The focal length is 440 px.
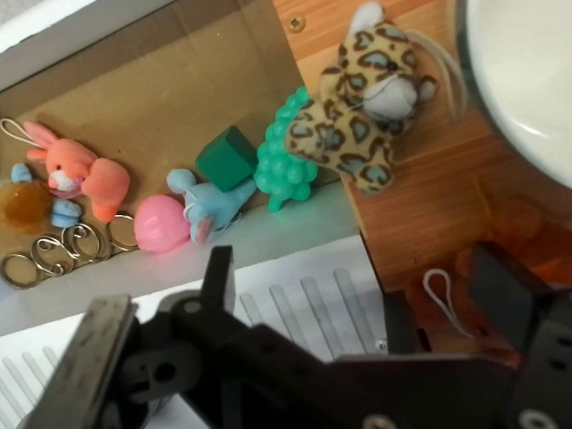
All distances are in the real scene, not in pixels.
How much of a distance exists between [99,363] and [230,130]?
222mm

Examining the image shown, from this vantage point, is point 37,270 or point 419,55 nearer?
point 419,55

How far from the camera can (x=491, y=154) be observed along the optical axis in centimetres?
18.5

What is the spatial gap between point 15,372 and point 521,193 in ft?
1.081

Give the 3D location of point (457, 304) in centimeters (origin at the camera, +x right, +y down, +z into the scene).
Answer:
(7.6, 4.0, 19.3)

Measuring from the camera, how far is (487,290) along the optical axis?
0.151m

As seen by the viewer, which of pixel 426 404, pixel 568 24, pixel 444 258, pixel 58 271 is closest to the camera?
pixel 426 404

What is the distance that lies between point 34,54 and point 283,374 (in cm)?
26.1

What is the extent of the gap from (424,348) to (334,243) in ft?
0.219

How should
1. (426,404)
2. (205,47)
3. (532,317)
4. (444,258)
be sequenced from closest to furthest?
(426,404) < (532,317) < (444,258) < (205,47)

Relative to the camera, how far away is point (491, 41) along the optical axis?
6.03 inches

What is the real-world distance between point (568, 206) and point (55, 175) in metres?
0.300

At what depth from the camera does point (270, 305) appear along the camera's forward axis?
238mm

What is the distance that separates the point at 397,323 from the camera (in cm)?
19.4

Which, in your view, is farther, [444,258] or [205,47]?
[205,47]

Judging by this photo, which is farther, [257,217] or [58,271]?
[58,271]

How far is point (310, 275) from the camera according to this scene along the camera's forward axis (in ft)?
0.742

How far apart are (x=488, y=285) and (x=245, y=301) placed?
13.1 cm

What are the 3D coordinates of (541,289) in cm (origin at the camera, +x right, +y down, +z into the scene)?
(7.4, 2.2, 12.6)

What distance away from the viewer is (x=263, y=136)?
0.301 metres

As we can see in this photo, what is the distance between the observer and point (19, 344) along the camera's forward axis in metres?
0.290

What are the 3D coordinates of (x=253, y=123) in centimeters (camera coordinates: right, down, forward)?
(-2.2, -6.2, 29.8)

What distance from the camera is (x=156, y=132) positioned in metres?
0.311
